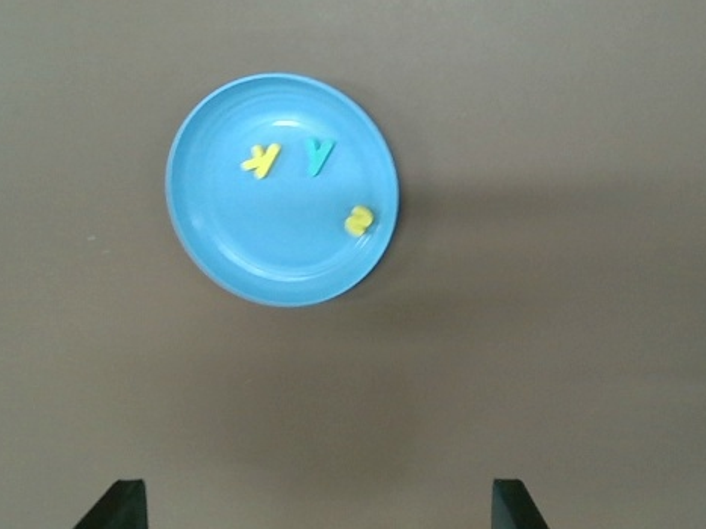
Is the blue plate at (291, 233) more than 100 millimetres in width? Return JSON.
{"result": true}
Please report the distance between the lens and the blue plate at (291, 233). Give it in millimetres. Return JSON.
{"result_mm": 518}
